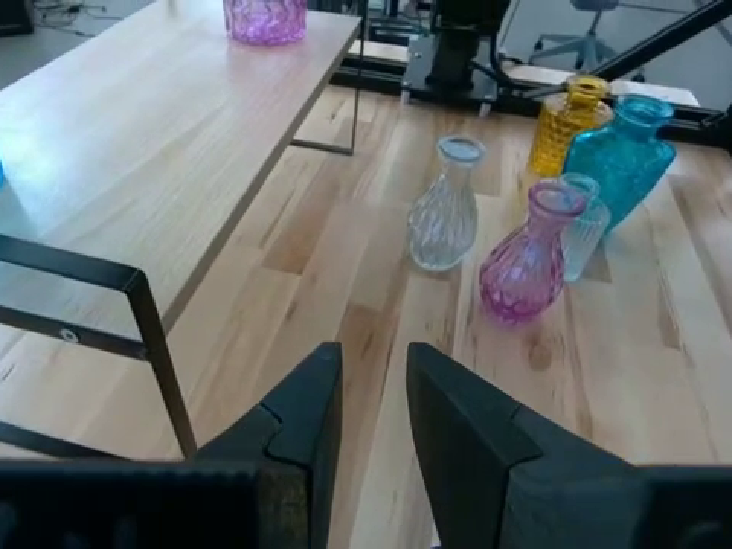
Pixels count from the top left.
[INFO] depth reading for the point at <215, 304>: 39 cm
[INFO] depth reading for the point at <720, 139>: 65 cm
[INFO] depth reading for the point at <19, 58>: 257 cm
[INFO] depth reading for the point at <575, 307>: 43 cm
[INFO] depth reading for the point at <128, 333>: 18 cm
